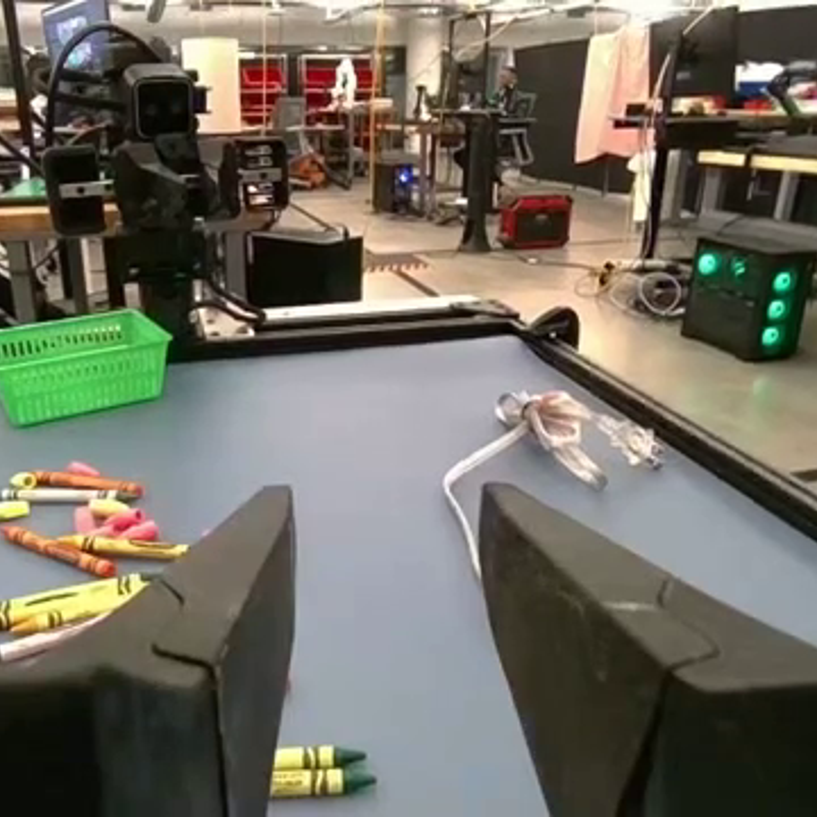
If we only count the gripper's forward direction, how far is the yellow-green crayon seen at (314, 781) from the fingertips?
Answer: 4.5 inches.
If we only count the gripper's forward direction, how far is the yellow crayon seen at (98, 545) from the fingertips?
Answer: 10.7 inches.
From the gripper's perspective, how far above or below its aim is the yellow-green crayon seen at (314, 781)?
Answer: Down: 6.9 inches.
